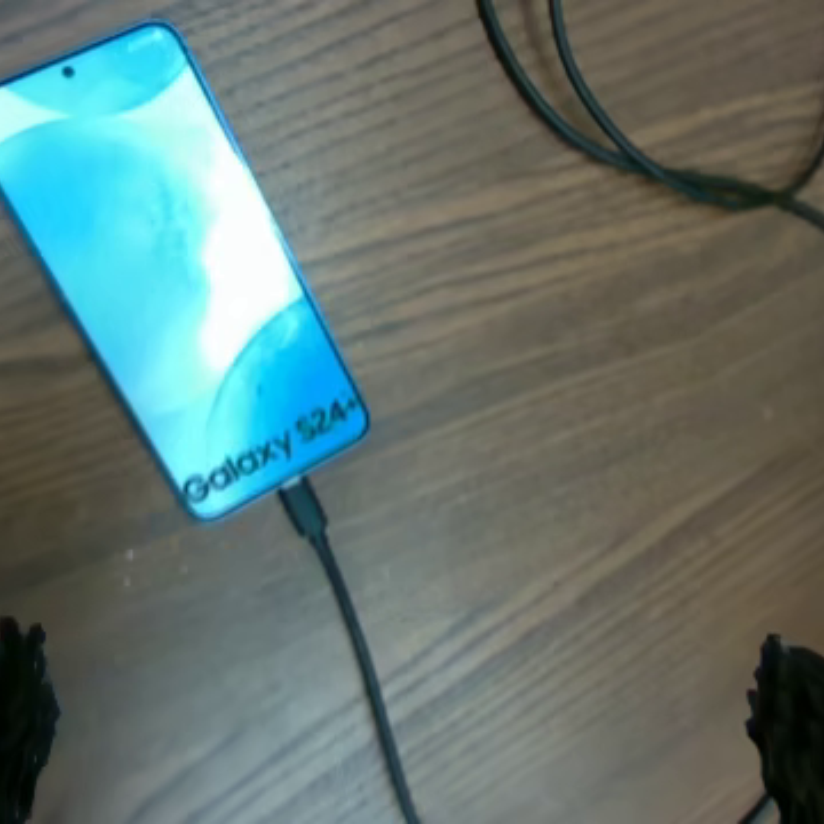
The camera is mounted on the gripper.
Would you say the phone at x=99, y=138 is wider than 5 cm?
Yep
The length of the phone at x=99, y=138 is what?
About 15.7 cm
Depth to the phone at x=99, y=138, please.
About 23.8 cm
